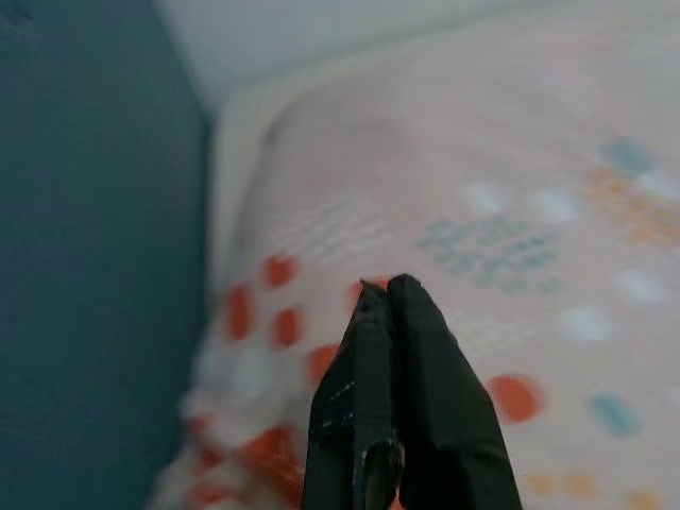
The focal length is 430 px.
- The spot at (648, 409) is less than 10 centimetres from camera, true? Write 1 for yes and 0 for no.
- 0
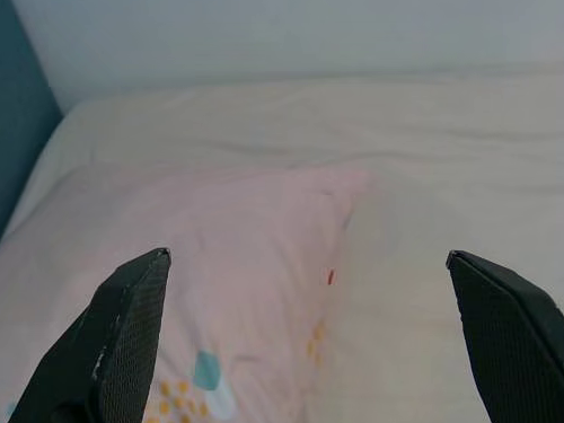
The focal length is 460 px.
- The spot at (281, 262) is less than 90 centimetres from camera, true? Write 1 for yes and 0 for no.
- 1
